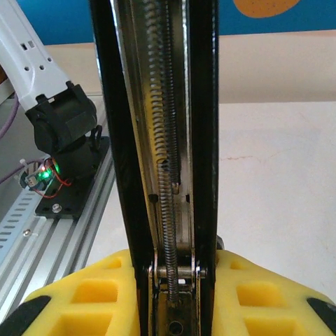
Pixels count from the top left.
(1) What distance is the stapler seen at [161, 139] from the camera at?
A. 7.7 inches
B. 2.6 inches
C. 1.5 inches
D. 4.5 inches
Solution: B
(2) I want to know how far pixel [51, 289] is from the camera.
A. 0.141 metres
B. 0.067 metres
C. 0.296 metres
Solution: B
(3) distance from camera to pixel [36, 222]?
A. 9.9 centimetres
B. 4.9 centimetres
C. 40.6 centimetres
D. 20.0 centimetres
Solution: C
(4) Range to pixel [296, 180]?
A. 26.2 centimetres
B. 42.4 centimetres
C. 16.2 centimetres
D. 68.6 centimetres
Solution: B
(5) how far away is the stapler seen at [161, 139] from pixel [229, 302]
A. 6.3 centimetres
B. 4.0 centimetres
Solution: B
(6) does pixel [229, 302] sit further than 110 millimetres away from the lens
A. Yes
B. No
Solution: B
